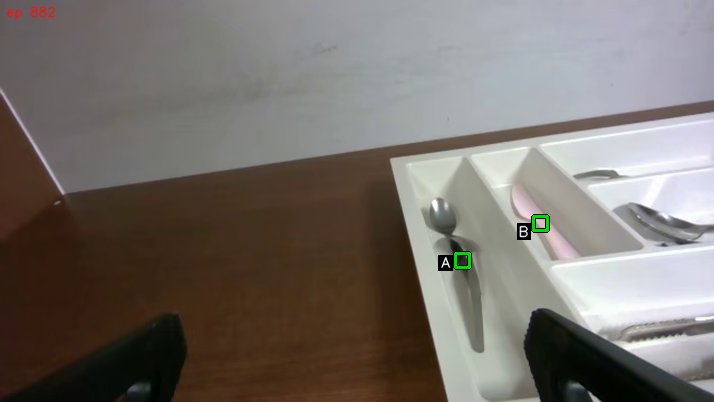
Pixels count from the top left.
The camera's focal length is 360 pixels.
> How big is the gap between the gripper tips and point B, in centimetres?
34.5
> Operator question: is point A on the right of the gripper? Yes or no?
Yes
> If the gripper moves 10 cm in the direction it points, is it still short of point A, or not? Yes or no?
Yes
